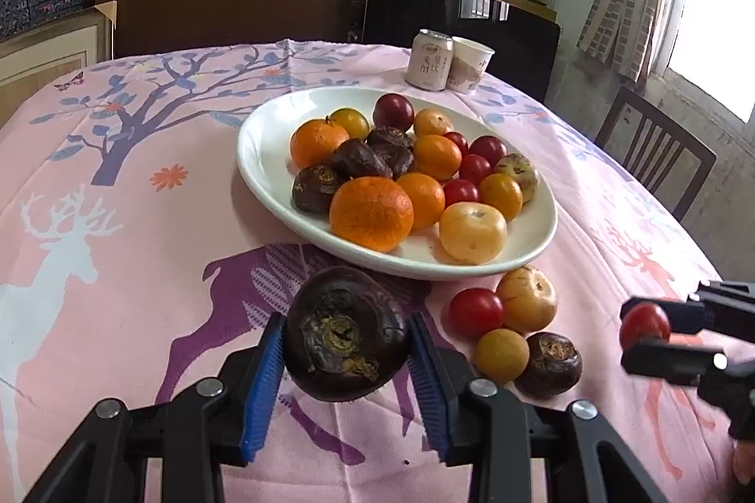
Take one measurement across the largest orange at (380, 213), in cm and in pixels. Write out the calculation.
True span ≈ 4.6 cm
Edge pixels: (333, 198), (412, 224)
Span in pixels = √((412 - 333)² + (224 - 198)²) = 83 px
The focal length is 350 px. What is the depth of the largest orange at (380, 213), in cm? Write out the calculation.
Distance from the camera = focal length · true span / span in pixels = 350 · 4.6 / 83 = 19.4 cm
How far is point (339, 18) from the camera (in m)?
1.071
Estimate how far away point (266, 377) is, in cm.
9.0
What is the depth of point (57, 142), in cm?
27.1
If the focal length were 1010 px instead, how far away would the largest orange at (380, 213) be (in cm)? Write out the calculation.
Distance from the camera = focal length · true span / span in pixels = 1010 · 4.6 / 83 = 56.0 cm
